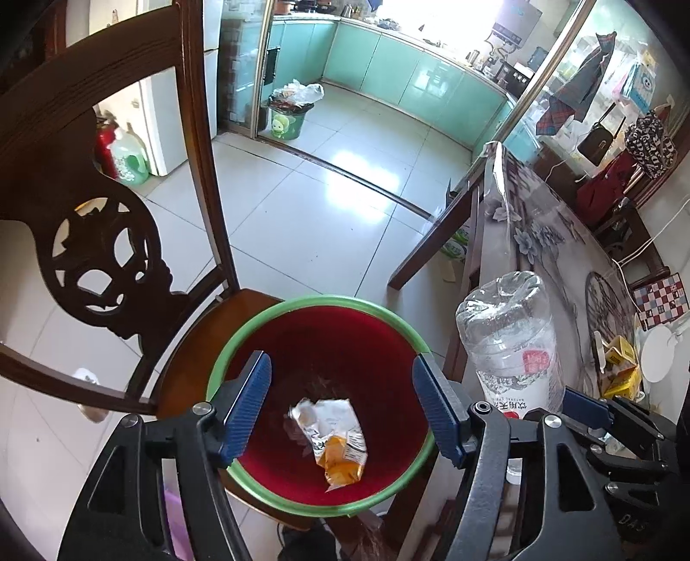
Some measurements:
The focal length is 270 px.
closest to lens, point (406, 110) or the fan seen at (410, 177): Not in frame
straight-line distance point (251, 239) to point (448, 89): 7 ft
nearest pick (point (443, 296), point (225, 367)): Point (225, 367)
